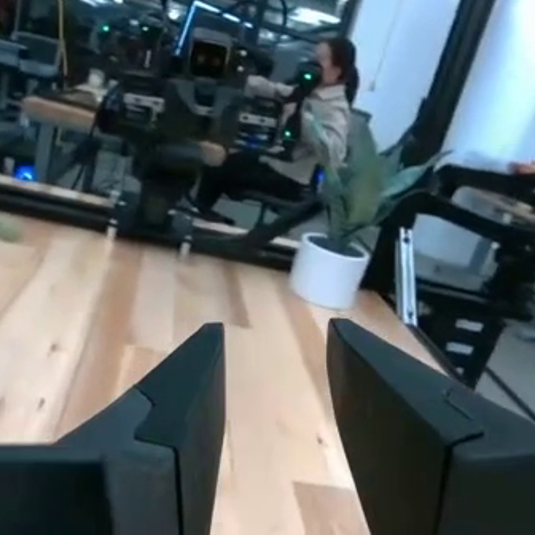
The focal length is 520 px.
The forward distance from the fingertips along the tool axis to the light wooden board at <80, 304> is 381 mm.
To be in line with the light wooden board at <80, 304>, the fingertips should slide 162 mm left.
